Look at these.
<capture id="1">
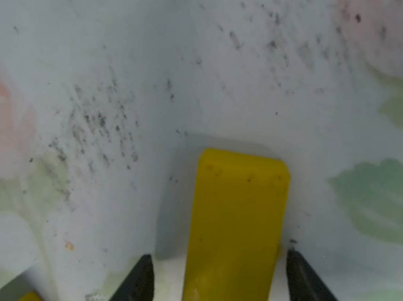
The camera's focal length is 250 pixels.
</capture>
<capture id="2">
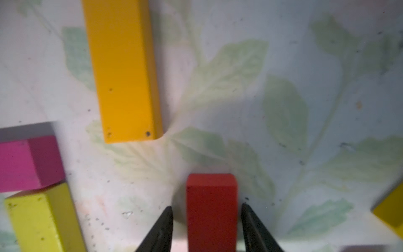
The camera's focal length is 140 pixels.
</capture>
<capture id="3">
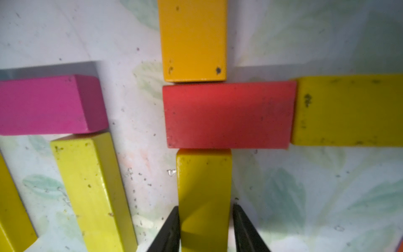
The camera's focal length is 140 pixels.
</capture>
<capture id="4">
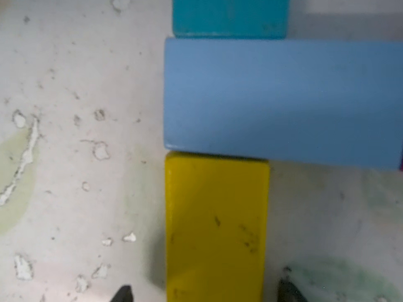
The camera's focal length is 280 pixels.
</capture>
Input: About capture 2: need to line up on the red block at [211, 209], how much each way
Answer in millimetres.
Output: Right: 1 millimeter, up: 13 millimeters
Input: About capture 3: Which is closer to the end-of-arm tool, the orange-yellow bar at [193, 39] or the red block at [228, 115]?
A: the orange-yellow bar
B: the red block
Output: B
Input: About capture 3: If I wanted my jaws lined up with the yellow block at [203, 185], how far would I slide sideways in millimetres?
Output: Left: 4 millimeters
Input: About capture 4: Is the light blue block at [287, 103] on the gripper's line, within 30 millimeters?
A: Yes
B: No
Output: B
